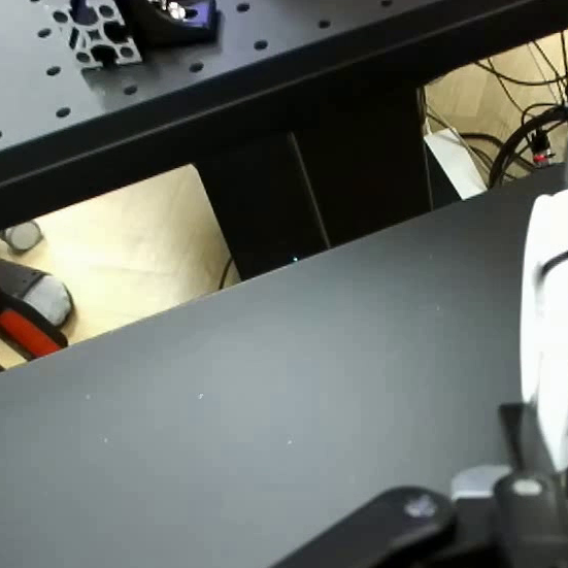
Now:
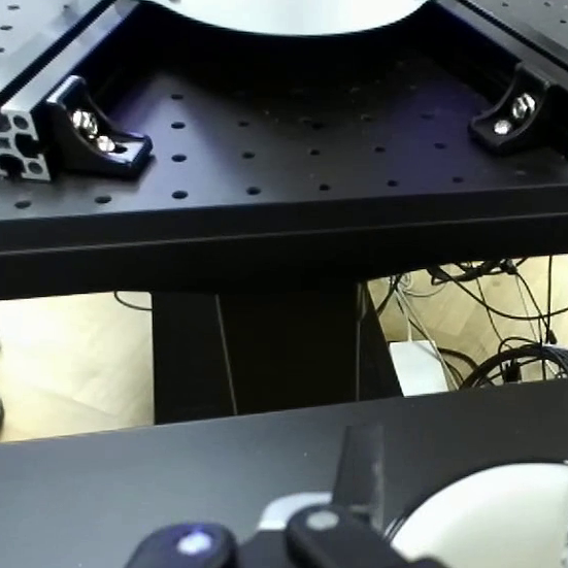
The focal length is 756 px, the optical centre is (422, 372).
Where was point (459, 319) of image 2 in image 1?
[473, 98]
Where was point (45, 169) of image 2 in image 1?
[136, 51]
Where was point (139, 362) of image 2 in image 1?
[177, 218]
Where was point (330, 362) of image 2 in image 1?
[403, 171]
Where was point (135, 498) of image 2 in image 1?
[305, 323]
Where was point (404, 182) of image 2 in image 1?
out of view
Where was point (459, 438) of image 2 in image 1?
hidden
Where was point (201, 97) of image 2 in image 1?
out of view
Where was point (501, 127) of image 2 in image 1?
out of view
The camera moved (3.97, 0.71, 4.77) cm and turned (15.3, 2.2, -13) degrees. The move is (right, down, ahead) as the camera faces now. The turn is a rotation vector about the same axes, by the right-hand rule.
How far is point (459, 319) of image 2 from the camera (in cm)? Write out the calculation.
Same point in image 1: (473, 98)
Lens distortion: small
Without the rotation = (473, 98) rotated by (-15.3, -2.2, 13) degrees = (477, 324)
Shift in x = 477 - 459 = 18 px
Pixels from centre = 477 - 422 = 55 px
Depth = (focal length * move right - pixels from centre * move ahead) / shift = (756 * 3.97 - 55 * 4.77) / 18 = (3001.32 - 262.35) / 18 = 2738.97 / 18 = 152.2 cm
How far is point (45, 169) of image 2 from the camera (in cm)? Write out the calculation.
Same point in image 1: (136, 51)
Lens distortion: small
Without the rotation = (136, 51) rotated by (-15.3, -2.2, 13) degrees = (180, 212)
Shift in x = 180 - 45 = 135 px
Pixels from centre = 180 - 422 = -242 px
Depth = (focal length * move right - pixels from centre * move ahead) / shift = (756 * 3.97 - (-242) * 4.77) / 135 = (3001.32 - (-1154.34)) / 135 = 4155.66 / 135 = 30.8 cm
